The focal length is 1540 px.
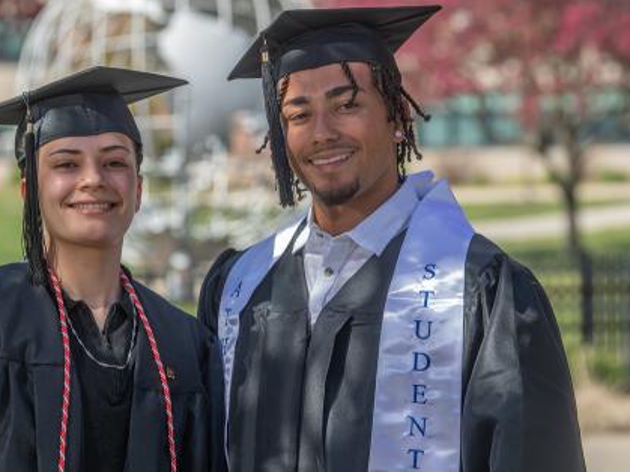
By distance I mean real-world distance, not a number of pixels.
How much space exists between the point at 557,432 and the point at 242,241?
33.8 ft

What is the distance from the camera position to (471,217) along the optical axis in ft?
88.6

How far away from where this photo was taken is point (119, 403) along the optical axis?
3.12 m

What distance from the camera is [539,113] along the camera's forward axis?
18509mm

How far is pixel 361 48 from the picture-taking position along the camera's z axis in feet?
10.8

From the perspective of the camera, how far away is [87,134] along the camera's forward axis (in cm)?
321

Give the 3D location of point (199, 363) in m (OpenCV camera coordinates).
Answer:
(-0.25, 0.27, 3.31)

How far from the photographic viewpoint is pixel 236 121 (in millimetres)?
12353

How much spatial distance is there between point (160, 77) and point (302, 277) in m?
0.58

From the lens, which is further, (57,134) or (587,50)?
(587,50)

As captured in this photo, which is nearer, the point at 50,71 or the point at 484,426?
the point at 484,426

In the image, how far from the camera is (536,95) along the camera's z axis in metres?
18.3

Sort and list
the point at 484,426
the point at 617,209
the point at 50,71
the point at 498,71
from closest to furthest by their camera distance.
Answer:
the point at 484,426, the point at 50,71, the point at 498,71, the point at 617,209

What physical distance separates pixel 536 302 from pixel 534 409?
8.5 inches

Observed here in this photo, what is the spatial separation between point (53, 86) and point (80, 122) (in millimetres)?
96

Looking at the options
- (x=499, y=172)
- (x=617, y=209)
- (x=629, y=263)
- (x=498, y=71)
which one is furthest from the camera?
(x=499, y=172)

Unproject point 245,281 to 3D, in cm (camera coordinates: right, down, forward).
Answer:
(-15, 10, 337)

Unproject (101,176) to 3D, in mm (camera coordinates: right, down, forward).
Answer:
(-442, -123, 3176)

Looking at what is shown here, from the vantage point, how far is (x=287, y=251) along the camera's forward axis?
11.0 ft

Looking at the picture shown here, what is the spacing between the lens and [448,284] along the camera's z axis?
308 centimetres

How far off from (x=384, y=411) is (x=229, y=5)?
9828 millimetres

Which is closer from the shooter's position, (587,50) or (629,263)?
(629,263)

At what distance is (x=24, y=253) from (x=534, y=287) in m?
1.09
